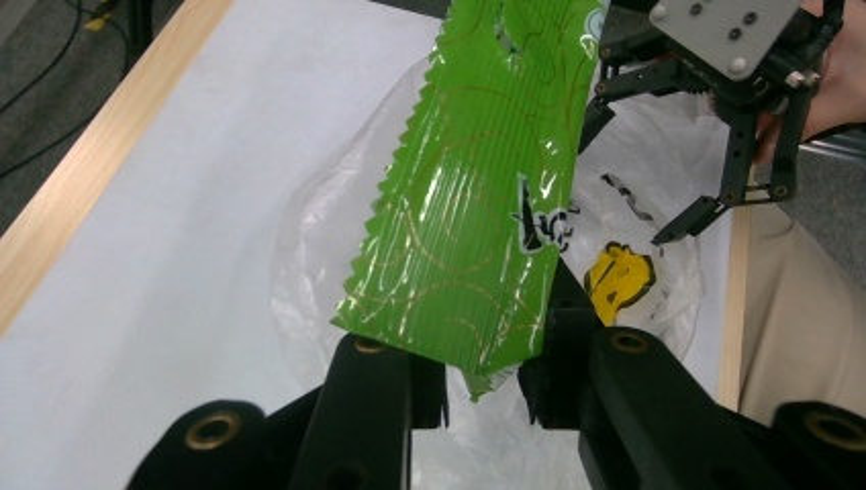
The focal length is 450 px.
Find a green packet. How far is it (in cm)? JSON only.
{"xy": [446, 286], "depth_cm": 7.6}
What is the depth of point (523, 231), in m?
0.081
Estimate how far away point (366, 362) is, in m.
0.069
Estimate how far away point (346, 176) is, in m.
0.368
